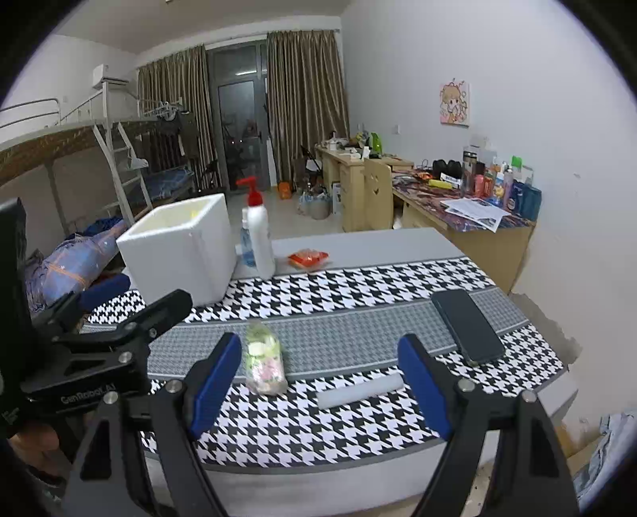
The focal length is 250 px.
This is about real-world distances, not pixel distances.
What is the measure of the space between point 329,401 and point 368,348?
0.338 feet

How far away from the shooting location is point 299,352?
33.1cm

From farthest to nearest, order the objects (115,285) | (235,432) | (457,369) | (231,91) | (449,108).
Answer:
(231,91) > (449,108) > (457,369) > (235,432) > (115,285)

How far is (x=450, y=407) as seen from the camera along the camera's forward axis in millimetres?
65

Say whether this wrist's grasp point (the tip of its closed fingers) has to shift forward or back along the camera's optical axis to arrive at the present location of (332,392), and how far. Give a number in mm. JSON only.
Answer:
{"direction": "forward", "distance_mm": 134}

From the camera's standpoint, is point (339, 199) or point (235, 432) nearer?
point (235, 432)

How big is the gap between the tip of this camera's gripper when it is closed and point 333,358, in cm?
20.8

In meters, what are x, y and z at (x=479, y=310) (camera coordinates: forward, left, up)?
(0.352, -0.276, -0.067)

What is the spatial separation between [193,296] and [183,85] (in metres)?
4.03

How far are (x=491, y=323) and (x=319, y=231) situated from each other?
85.81 inches

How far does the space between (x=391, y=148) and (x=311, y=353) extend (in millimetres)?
2363

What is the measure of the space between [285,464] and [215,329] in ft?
0.81

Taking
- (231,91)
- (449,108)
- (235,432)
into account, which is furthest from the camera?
(231,91)

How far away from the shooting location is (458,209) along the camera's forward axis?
2.616ft

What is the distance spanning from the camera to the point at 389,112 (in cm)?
196.9

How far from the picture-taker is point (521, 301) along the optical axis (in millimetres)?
904

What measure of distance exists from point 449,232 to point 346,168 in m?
1.39

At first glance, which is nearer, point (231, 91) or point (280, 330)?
point (280, 330)

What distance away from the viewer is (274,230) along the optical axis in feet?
8.25

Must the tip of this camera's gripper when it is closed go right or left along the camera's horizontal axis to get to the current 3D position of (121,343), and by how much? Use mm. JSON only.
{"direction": "left", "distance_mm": 97}

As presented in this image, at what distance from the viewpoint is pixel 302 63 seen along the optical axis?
2.68 meters

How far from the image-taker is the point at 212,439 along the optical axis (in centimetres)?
21.5

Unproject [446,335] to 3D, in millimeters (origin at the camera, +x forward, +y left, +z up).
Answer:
(334, -198, -100)

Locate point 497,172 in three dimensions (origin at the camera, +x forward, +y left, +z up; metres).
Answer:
(0.879, -0.868, 0.480)

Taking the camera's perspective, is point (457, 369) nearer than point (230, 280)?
Yes

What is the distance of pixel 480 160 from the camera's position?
97.8 cm

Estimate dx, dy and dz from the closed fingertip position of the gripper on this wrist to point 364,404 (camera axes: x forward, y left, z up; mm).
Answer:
(128, -54, -123)
